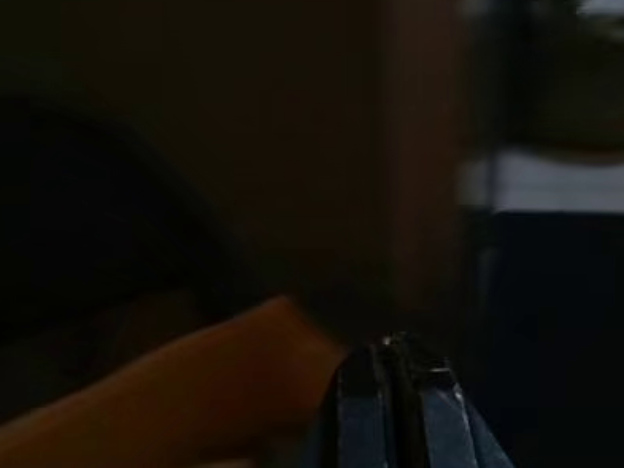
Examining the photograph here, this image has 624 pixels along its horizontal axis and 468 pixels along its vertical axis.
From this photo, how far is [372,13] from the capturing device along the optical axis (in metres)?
0.47

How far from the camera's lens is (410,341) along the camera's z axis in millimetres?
97

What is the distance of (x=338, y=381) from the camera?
88mm

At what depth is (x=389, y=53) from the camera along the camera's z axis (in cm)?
48.9

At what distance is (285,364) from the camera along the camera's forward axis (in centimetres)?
48.8

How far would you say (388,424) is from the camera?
0.08m

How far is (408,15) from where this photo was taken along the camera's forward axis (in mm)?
468

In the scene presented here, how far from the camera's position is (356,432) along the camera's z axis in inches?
3.04

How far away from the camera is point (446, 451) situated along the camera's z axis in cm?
7.4
